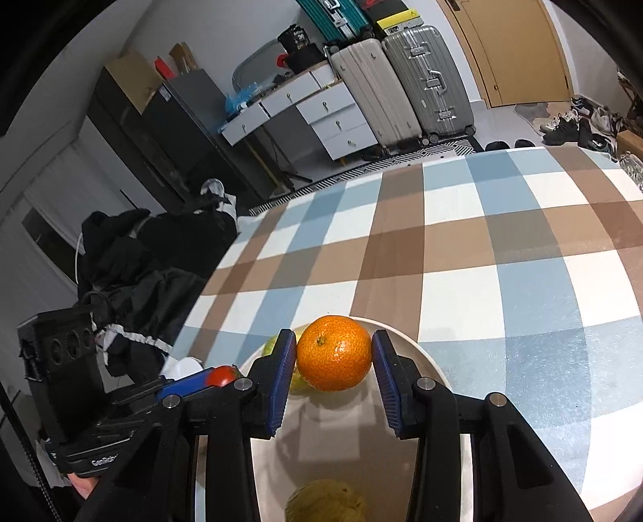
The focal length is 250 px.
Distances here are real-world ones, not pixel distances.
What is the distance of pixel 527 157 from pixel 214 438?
15.84 inches

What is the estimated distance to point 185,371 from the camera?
0.257 meters

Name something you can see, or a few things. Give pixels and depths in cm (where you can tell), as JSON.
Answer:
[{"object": "orange", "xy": [333, 353], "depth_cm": 11.6}, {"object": "green fruit", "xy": [325, 501]}]

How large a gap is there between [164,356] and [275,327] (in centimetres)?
54.4

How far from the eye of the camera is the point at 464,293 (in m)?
0.181

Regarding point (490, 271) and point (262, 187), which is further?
point (262, 187)

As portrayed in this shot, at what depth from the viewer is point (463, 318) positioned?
0.169m

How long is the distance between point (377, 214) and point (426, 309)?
6.34 inches

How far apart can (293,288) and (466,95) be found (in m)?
1.623

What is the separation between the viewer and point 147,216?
70.8cm

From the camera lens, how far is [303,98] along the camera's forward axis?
1329mm

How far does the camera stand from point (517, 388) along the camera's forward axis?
11.5 cm

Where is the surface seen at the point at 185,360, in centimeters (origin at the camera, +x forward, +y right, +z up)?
(27.9, -20.2, -11.3)

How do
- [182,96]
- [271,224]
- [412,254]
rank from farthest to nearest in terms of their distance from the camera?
[182,96], [271,224], [412,254]

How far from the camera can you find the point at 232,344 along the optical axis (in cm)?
29.3

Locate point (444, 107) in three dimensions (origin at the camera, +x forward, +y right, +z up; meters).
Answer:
(1.160, 0.701, 1.067)

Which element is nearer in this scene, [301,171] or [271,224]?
[271,224]

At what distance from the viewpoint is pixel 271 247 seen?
0.399 metres
